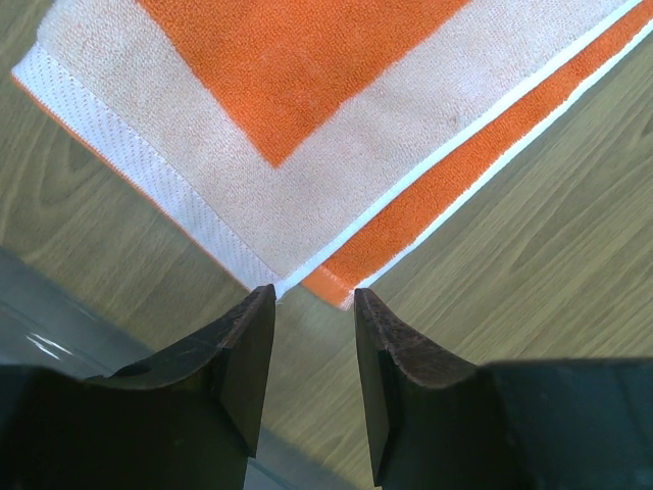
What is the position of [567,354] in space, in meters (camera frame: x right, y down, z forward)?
(0.153, 0.067, 0.254)

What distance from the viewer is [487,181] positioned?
212 millimetres

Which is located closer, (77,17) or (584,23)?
(77,17)

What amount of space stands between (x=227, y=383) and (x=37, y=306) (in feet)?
0.600

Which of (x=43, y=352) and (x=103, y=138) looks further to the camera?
(x=43, y=352)

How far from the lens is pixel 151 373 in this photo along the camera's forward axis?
0.072 m

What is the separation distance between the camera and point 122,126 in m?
0.153

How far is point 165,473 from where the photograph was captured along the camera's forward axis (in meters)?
0.060

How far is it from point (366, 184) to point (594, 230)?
0.458ft

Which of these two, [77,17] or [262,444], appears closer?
[77,17]

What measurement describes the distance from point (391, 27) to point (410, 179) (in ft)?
0.224

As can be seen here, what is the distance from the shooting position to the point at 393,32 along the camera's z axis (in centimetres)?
17.5

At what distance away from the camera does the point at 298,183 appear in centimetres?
19.0

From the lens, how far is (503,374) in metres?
0.033

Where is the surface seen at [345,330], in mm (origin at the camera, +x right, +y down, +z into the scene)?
(9, 46, 232)

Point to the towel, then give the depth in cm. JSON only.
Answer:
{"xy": [306, 92], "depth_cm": 17.9}

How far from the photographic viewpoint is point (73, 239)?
0.655ft

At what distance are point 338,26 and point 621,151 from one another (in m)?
0.166
